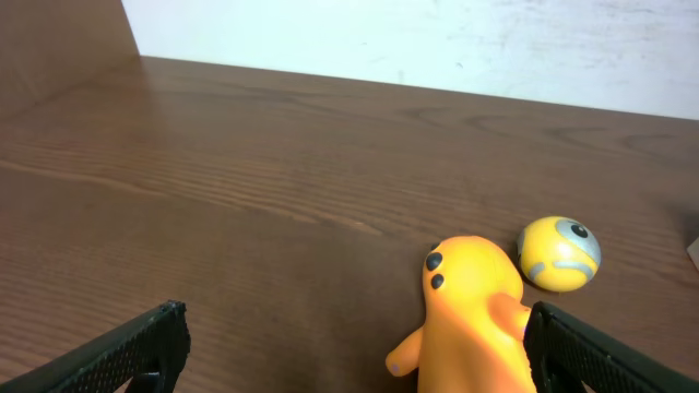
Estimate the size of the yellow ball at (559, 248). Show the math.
Physical size ≈ 5.7 cm
Edge pixels: (559, 216), (559, 292)
Size in pixels = 292 − 216 = 76 px
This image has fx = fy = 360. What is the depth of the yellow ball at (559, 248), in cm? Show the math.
Depth = focal length × physical size / size in pixels = 360 × 5.7 / 76 = 27.0 cm
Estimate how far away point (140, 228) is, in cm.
32.4
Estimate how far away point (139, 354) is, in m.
0.08
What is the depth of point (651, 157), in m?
0.45
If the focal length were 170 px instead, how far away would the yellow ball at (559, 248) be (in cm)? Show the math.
Depth = focal length × physical size / size in pixels = 170 × 5.7 / 76 = 12.8 cm
